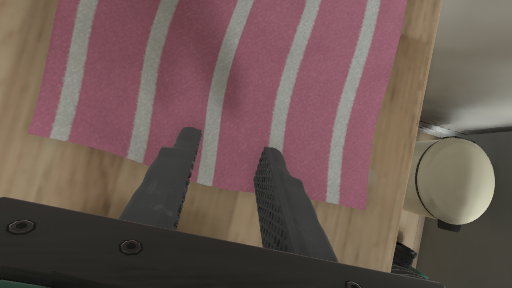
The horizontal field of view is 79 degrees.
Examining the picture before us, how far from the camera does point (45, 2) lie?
0.212 m

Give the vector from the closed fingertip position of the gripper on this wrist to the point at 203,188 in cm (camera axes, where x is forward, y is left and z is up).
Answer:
(4.0, 2.2, -2.5)

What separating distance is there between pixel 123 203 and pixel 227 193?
72mm

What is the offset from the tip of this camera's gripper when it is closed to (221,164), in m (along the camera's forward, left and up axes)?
(0.042, 0.009, -0.008)

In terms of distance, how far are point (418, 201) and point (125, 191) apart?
2.947 ft

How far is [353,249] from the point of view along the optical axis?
243 millimetres

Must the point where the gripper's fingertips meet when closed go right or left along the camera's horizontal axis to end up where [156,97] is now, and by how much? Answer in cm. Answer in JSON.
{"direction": "left", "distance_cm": 5.4}

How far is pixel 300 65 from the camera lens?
241 millimetres

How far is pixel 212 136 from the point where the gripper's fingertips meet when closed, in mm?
46

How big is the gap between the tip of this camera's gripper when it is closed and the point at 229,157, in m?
0.044

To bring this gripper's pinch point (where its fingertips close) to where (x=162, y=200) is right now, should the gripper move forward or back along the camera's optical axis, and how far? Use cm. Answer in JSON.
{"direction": "back", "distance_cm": 8.5}

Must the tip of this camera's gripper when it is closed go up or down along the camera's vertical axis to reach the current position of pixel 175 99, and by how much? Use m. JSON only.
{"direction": "up", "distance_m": 0.039}

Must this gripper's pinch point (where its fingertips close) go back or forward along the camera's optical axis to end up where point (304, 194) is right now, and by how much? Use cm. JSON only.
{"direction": "back", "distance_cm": 4.9}

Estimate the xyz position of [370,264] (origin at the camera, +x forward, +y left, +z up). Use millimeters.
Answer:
(245, -90, -95)

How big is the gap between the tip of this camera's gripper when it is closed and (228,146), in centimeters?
4.4

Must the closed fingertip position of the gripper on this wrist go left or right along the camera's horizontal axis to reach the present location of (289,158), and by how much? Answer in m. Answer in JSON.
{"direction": "right", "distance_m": 0.042}

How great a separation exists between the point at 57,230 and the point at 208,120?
0.168 metres

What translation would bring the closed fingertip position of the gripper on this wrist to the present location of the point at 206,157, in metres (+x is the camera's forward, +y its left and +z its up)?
(0.040, 0.019, -0.003)

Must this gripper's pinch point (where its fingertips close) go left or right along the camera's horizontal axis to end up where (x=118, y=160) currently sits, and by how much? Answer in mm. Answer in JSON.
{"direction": "left", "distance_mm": 79}

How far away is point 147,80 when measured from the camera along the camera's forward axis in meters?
0.220
